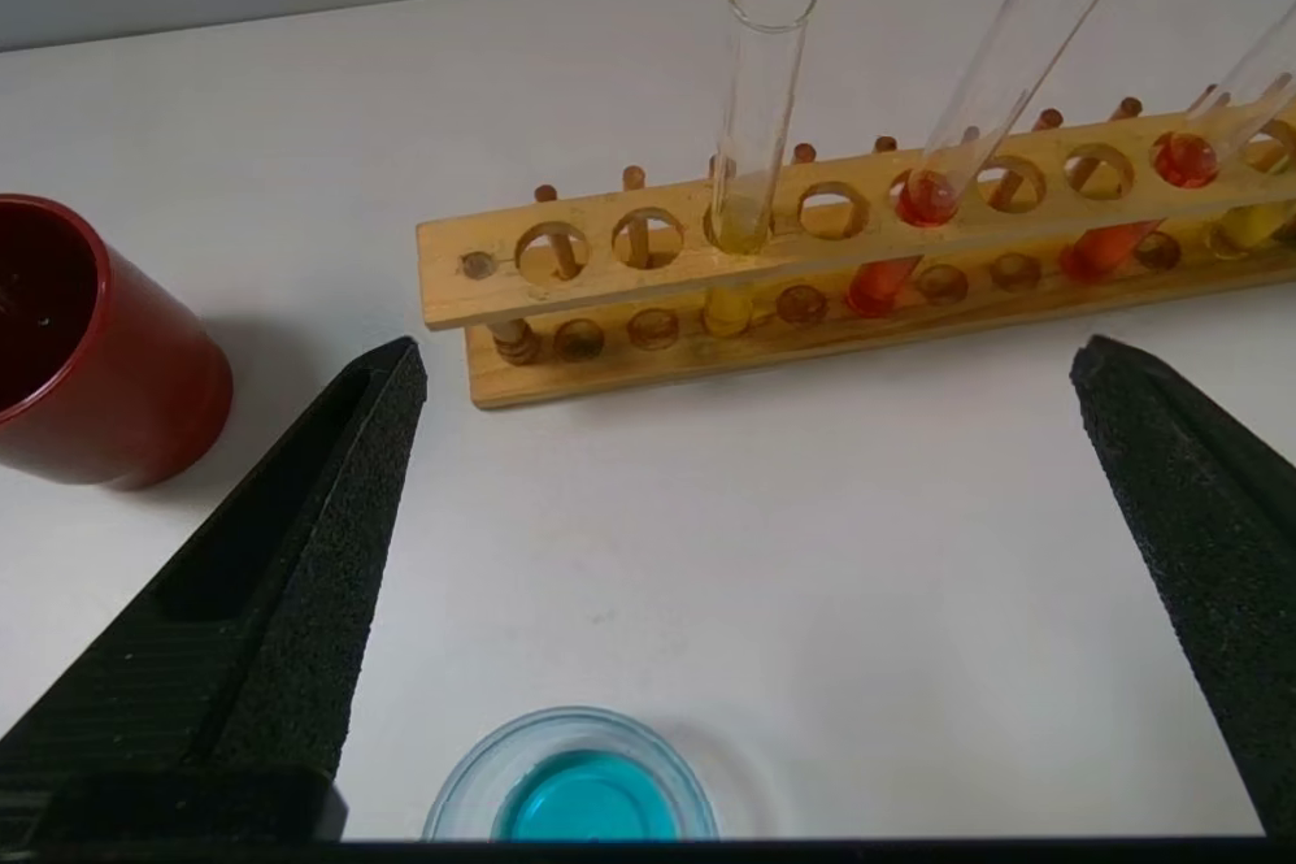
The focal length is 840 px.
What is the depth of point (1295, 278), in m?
0.35
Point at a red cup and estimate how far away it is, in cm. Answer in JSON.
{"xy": [20, 339], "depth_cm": 30.4}
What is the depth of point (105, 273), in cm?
25.7
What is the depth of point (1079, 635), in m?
0.30
